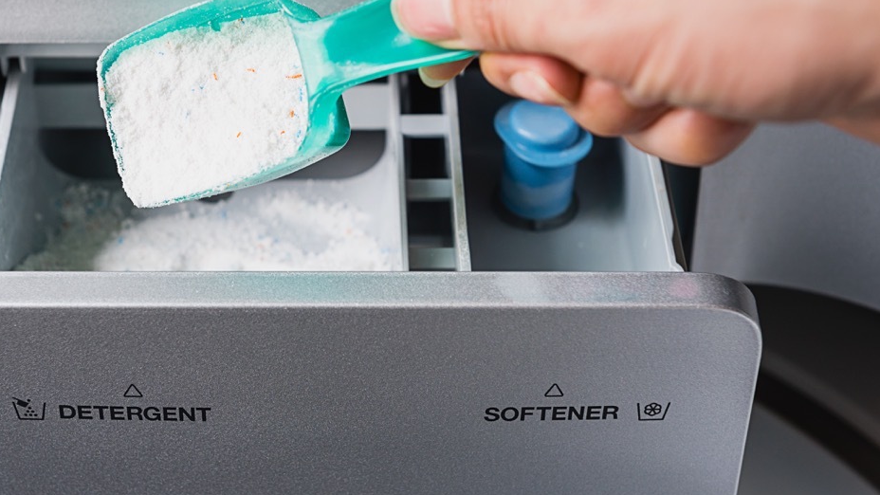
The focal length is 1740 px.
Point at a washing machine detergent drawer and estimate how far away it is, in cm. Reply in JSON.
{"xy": [330, 370], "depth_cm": 45.8}
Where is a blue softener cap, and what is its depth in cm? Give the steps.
Position in the image: (539, 159)
Edges: (537, 103), (541, 219)
Span in pixels = √((541 - 537)² + (219 - 103)²) = 116 px
Real span ≈ 3.6 cm
Depth = focal length · real span / span in pixels = 1740 · 3.6 / 116 = 54.0 cm
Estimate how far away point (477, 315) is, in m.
0.447
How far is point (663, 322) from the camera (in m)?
0.450
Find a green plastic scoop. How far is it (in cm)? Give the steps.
Position in the image: (320, 56)
Edges: (100, 73), (473, 52)
Span in pixels = √((473 - 100)² + (73 - 52)²) = 374 px
Real span ≈ 9.9 cm
Depth = focal length · real span / span in pixels = 1740 · 9.9 / 374 = 46.1 cm
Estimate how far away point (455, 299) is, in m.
0.446
